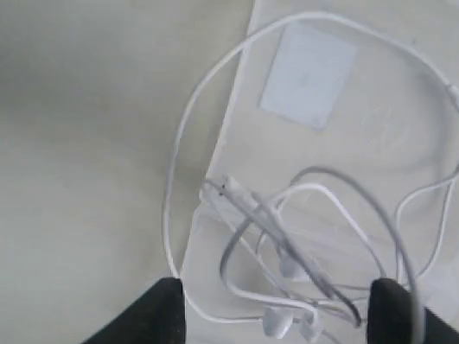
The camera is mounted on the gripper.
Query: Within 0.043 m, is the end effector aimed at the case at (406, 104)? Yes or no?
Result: no
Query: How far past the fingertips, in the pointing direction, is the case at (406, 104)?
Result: Close to 45 mm.
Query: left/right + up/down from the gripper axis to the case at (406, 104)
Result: Move 46 mm to the right and 49 mm up.
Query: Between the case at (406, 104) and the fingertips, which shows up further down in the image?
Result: In the image, the fingertips appear further down.
